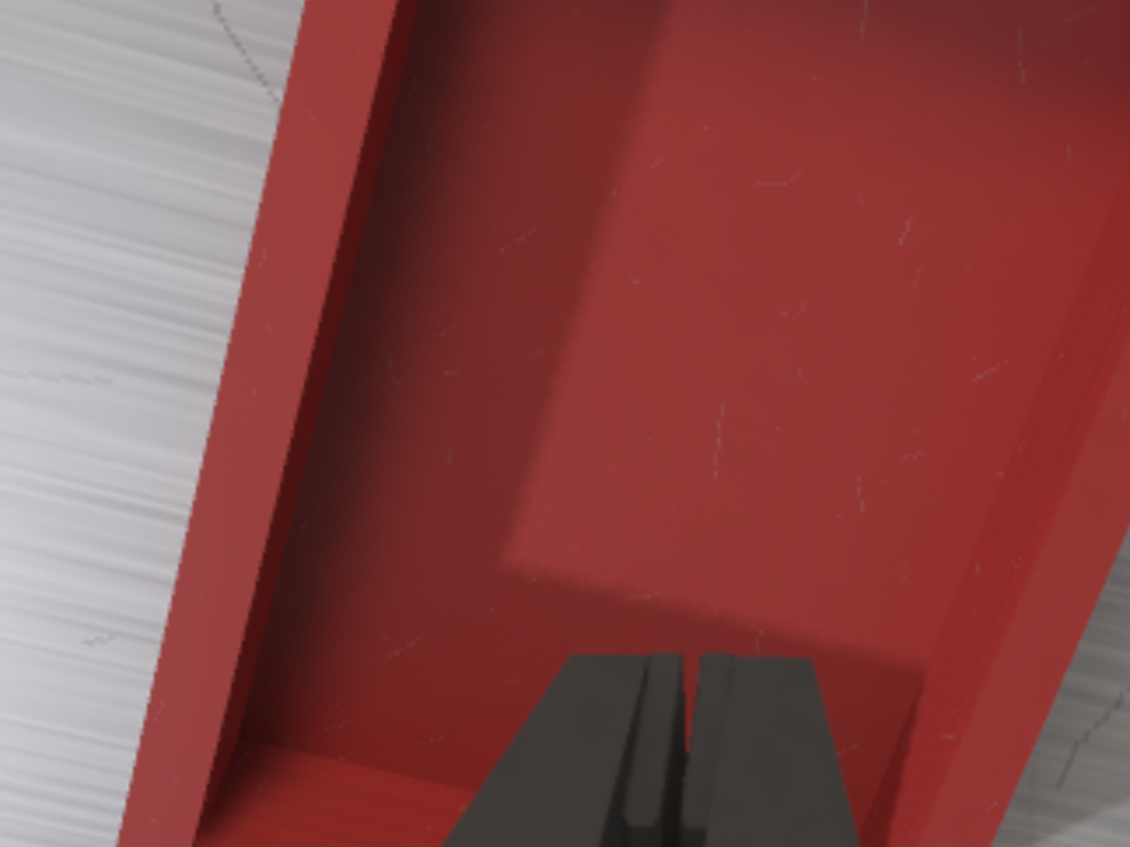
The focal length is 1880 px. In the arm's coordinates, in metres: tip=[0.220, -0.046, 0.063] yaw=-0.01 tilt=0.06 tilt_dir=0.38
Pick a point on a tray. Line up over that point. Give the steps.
Tray: pixel (722, 218)
Going straight down, the gripper lands at: (714, 255)
Offset right in the picture ≈ 0.001 m
Offset up in the picture ≈ 0.004 m
Picture right, in the arm's axes = (cos(yaw), sin(yaw)) = (cos(-0.01), sin(-0.01)) = (1.000, -0.010)
Picture up, in the arm's axes = (-sin(yaw), cos(yaw)) = (0.010, 1.000)
Move = offset right * picture right + offset up * picture up = 0.001 * (1.000, -0.010) + 0.004 * (0.010, 1.000) = (0.001, 0.004) m
Target = tip + move = (0.220, -0.046) + (0.001, 0.004) = (0.221, -0.042) m
Distance to move = sqrt(0.001^2 + 0.004^2) = 0.004 m
Already lined up (within 0.02 m)? 0.004 < 0.02, so yes
